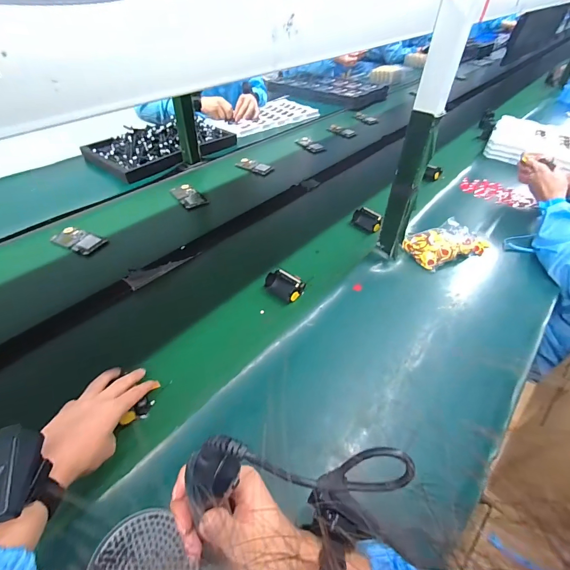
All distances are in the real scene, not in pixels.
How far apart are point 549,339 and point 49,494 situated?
1.08 metres

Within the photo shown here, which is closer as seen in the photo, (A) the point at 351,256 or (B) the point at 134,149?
(A) the point at 351,256

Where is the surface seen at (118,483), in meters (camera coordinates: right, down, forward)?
(-0.208, 0.248, 0.410)

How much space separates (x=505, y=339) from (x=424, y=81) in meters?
0.46

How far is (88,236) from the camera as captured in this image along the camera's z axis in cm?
75.8

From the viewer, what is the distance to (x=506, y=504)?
1.920 feet

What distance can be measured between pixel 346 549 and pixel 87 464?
0.29m

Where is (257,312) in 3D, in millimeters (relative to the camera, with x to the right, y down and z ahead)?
(-52, 53, 628)

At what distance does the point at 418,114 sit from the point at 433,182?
551 mm

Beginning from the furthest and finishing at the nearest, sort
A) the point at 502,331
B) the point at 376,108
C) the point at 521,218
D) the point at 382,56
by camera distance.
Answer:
the point at 382,56 > the point at 376,108 > the point at 521,218 > the point at 502,331

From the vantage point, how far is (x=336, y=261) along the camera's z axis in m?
0.73

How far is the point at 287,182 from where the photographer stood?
43.33 inches

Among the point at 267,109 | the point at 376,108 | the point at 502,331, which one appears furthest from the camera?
the point at 376,108

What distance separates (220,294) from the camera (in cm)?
79.1

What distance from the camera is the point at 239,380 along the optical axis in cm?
50.3

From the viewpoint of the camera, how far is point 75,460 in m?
0.34

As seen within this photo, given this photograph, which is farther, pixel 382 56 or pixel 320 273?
pixel 382 56

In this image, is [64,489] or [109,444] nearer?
[64,489]

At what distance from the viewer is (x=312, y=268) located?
717mm

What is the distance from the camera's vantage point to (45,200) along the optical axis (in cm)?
126.7

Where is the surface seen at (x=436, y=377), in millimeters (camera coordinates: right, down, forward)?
(248, 152, 539)

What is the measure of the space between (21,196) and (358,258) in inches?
49.01

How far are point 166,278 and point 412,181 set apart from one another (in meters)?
0.53
